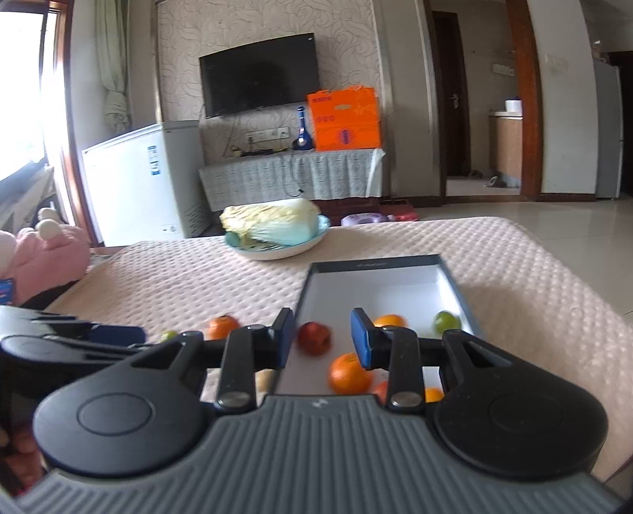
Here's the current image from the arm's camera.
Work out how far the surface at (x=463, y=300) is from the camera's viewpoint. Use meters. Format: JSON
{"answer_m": 0.26}
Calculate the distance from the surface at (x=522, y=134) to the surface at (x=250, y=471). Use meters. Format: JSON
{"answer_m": 3.18}
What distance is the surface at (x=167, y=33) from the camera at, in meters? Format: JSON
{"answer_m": 1.78}
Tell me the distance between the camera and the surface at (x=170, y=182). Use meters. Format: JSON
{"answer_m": 1.67}
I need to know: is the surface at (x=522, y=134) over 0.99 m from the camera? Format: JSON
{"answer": true}
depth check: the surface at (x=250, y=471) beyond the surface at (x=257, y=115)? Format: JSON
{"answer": false}
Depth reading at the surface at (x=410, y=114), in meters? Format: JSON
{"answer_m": 1.93}
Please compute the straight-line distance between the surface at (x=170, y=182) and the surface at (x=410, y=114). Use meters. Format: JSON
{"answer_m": 1.72}
